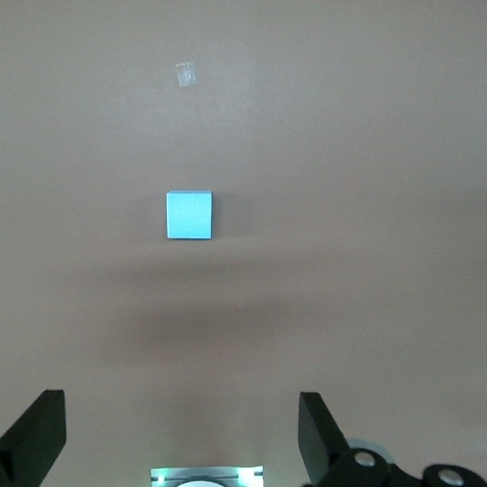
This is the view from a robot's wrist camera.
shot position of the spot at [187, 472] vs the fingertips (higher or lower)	lower
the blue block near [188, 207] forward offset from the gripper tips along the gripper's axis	38.0 centimeters
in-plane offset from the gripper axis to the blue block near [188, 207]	1.7 centimeters to the left, then 8.7 centimeters up
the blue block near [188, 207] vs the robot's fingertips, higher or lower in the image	higher
